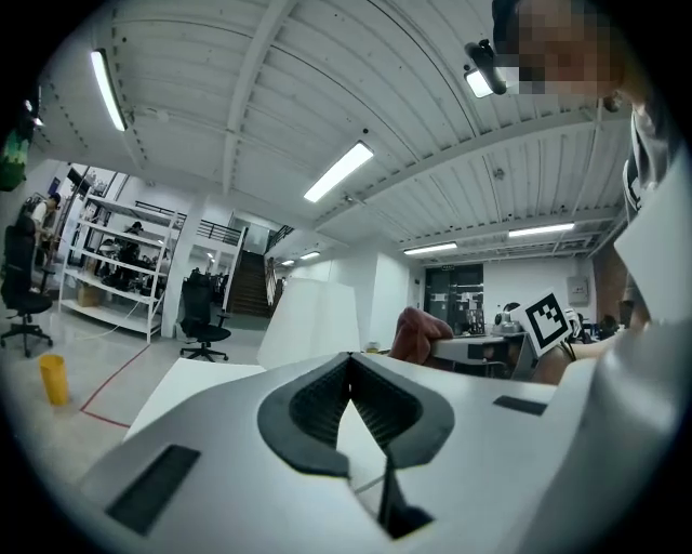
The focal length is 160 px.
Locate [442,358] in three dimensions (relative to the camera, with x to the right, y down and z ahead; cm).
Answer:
(13.6, 12.0, 19.9)

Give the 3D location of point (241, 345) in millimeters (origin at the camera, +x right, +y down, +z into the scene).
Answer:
(-1887, 1271, 2496)

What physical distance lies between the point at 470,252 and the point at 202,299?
18.845ft

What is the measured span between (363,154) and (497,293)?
462.8cm

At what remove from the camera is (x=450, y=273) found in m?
4.429

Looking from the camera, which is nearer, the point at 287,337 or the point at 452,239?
the point at 287,337

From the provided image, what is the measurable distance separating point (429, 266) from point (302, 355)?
527.6 centimetres

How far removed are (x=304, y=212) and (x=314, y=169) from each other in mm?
1340

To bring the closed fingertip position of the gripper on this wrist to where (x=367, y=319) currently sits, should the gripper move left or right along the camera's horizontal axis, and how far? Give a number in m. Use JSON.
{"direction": "right", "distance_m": 0.431}

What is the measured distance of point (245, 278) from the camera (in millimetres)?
5069

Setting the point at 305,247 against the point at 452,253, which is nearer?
the point at 452,253

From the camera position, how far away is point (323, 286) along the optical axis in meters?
0.287

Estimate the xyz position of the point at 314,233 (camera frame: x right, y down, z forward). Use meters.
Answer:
(-0.786, -0.993, 3.783)

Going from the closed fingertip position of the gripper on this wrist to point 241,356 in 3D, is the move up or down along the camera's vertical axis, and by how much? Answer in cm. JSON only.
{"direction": "down", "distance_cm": 121.8}

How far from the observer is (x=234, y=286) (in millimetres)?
4332

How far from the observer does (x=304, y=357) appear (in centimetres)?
24.3

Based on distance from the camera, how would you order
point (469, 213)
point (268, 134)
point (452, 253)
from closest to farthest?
point (268, 134)
point (469, 213)
point (452, 253)

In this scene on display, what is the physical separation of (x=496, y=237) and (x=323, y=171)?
152.66 inches

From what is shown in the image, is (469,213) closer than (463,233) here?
Yes

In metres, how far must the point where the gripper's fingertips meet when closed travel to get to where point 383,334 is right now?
3.905

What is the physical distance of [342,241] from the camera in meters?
4.316

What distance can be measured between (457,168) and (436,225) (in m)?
1.527

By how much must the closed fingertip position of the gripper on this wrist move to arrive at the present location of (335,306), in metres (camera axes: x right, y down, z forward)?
(-0.028, 0.003, 0.176)

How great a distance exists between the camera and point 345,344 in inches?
11.06

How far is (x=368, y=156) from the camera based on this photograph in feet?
4.521

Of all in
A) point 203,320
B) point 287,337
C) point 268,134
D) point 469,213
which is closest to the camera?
point 287,337

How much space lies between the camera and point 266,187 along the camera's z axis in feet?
8.547
